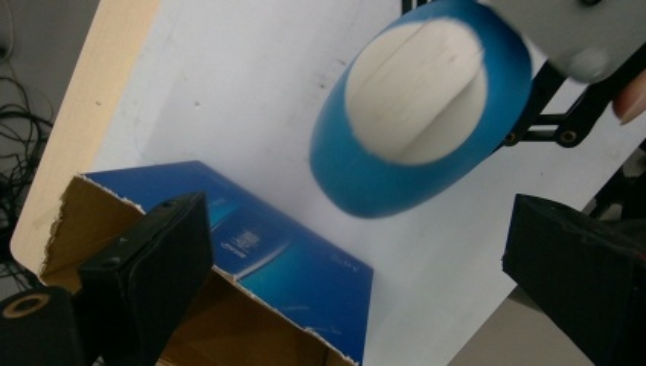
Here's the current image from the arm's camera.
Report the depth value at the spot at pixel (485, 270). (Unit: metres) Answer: Around 0.359 metres
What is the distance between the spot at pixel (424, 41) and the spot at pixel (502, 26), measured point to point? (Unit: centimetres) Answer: Around 3.5 centimetres
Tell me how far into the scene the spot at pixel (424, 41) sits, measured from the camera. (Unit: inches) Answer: Around 2.7 inches
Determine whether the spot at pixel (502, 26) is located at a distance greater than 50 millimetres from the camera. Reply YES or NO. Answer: YES
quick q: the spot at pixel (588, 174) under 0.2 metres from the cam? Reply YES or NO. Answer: NO
